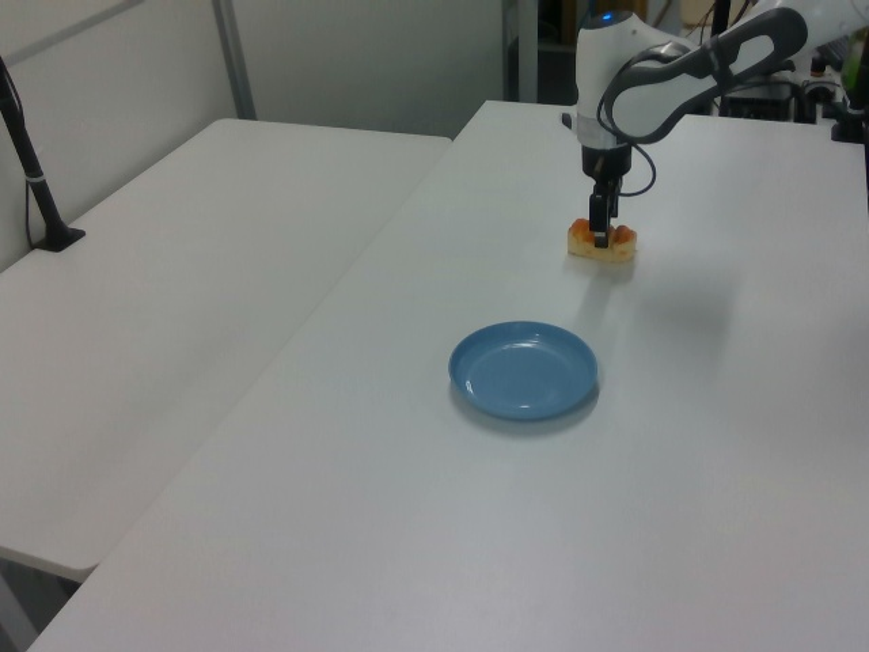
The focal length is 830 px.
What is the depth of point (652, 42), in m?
1.112
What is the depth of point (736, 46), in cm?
97.4
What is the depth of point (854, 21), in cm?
94.2
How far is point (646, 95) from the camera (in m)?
1.042
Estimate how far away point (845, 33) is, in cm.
96.2
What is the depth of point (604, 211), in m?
1.247
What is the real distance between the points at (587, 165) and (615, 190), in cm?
6.3
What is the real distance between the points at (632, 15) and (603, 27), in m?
0.048
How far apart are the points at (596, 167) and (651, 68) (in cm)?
21.4
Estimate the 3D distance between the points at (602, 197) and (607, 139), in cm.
8.7
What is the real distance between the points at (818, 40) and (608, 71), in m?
0.273
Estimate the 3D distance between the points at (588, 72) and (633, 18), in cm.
9.0
